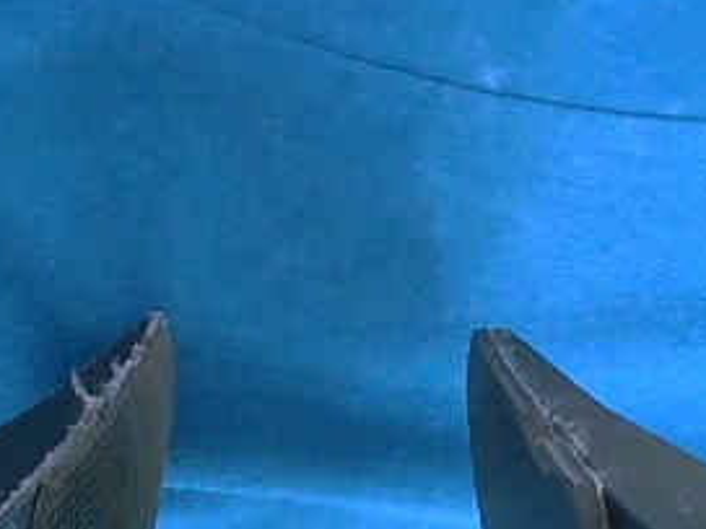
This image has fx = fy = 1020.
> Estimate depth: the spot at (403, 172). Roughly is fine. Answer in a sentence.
It's 16 cm away.
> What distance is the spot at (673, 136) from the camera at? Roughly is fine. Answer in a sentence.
It's about 17 cm away.
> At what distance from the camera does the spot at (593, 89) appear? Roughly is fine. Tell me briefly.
About 16 cm.
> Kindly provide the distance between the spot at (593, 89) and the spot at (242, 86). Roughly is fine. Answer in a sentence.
The distance is about 6 cm.
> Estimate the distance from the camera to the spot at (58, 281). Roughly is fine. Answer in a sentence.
Its depth is about 14 cm.
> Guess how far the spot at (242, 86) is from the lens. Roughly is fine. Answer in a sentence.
It's about 14 cm away.
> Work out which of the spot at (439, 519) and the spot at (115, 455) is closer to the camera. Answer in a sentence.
The spot at (115, 455) is closer to the camera.
